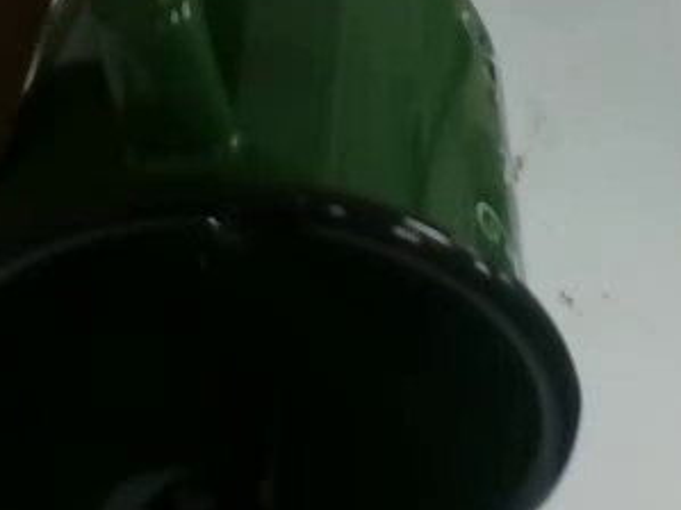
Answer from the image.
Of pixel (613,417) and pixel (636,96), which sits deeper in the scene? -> pixel (636,96)
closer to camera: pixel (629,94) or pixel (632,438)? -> pixel (632,438)
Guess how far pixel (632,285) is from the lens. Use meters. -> 0.552 m
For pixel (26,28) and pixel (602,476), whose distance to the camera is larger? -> pixel (602,476)
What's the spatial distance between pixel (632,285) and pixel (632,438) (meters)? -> 0.071 m
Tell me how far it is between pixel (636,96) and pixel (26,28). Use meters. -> 0.490 m
